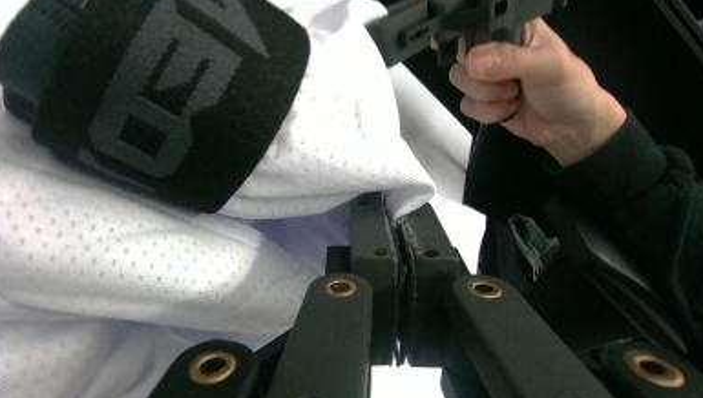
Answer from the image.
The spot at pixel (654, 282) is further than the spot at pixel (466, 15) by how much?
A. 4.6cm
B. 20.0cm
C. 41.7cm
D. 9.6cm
D
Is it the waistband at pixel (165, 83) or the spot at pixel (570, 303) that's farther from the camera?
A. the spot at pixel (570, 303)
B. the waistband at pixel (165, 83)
A
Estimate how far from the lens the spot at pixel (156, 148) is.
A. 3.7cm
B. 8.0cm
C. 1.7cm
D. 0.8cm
B
